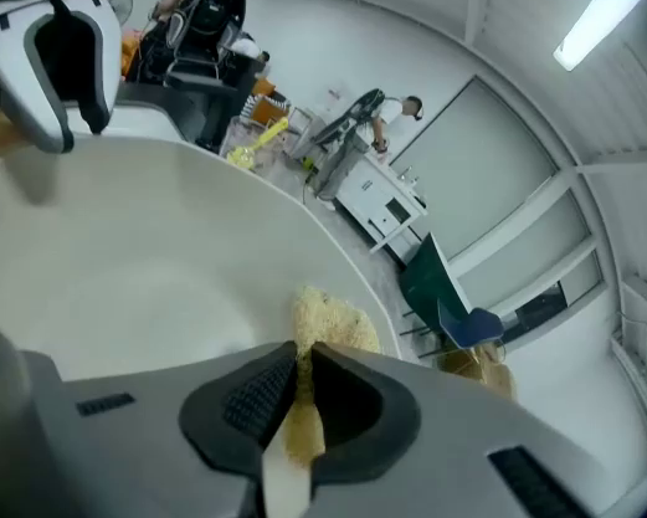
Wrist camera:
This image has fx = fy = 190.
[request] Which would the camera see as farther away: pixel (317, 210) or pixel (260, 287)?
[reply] Pixel (317, 210)
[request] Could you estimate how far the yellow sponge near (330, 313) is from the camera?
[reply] About 0.119 metres
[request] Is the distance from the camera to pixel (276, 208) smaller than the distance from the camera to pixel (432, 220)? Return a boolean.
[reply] True
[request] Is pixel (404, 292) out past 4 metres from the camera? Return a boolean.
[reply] False
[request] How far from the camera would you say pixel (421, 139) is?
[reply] About 2.118 metres
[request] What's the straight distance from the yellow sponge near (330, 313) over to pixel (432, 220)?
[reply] About 2.835 metres
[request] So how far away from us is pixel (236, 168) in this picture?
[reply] About 0.134 metres
